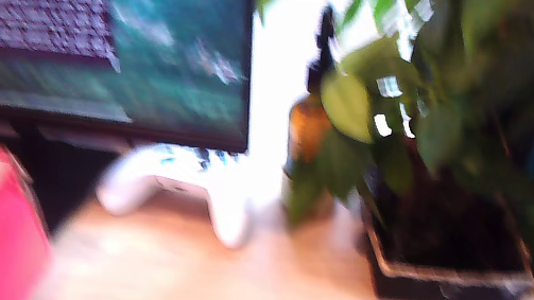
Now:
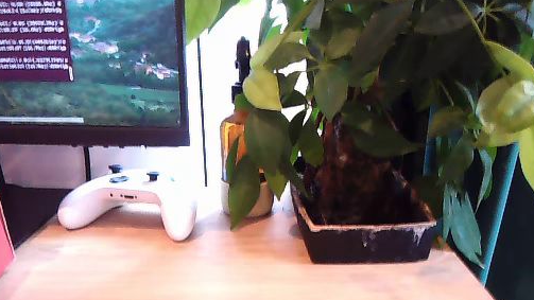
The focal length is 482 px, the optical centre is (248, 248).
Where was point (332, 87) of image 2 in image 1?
[441, 127]
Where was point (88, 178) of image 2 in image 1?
[137, 139]
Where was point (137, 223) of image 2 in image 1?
[187, 209]
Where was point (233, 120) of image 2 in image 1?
[305, 111]
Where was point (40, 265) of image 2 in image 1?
[82, 269]
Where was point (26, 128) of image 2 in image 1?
[66, 119]
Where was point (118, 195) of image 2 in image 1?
[167, 185]
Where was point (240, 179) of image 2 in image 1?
[305, 178]
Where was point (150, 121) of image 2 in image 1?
[208, 125]
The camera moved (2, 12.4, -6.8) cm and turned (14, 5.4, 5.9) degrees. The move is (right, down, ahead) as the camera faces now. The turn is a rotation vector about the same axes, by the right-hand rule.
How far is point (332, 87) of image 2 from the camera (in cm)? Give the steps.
Match in image 1: (441, 127)
Lens distortion: small
Without the rotation = (441, 127) rotated by (-14, -5.4, -5.9) degrees = (378, 233)
Parallax in y = 233 − 87 = 146 px
Pixels from centre = 233 − 248 = -15 px
Depth = (focal length × move down − pixels from centre × move ahead) / parallax = (482 × 12.4 − (-15) × (-6.8)) / 146 = (5976.8 − 102) / 146 = 5874.8 / 146 = 40.2 cm
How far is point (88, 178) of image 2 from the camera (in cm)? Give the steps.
Match in image 1: (137, 139)
Lens distortion: small
Without the rotation = (137, 139) rotated by (-14, -5.4, -5.9) degrees = (86, 271)
Parallax in y = 271 − 178 = 93 px
Pixels from centre = 271 − 248 = 23 px
Depth = (focal length × move down − pixels from centre × move ahead) / parallax = (482 × 12.4 − 23 × (-6.8)) / 93 = (5976.8 − (-156.4)) / 93 = 6133.2 / 93 = 65.9 cm
